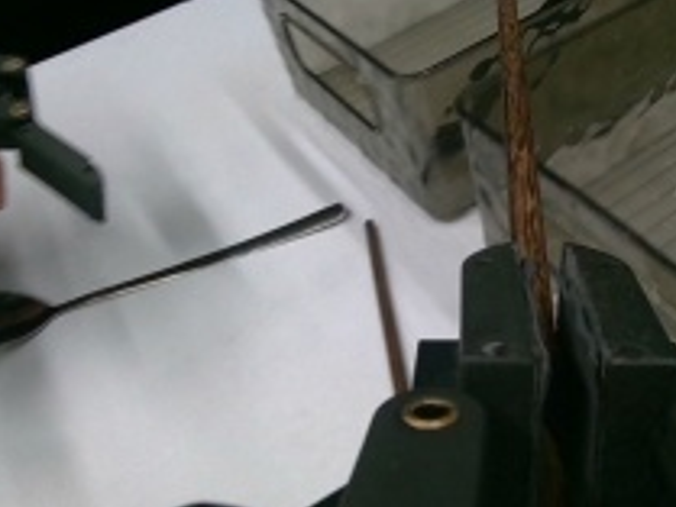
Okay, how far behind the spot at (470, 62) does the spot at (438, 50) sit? 14.0 cm.
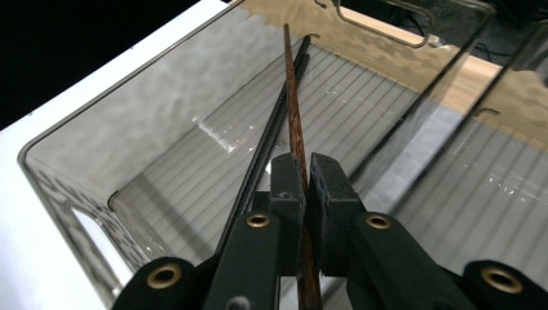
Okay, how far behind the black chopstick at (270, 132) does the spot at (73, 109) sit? 5.7 cm.
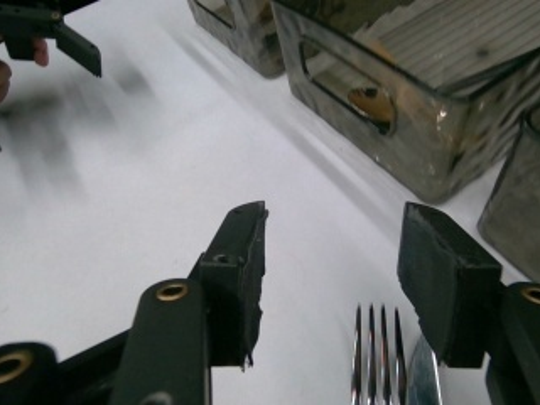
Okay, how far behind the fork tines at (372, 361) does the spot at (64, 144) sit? 15.3 cm.
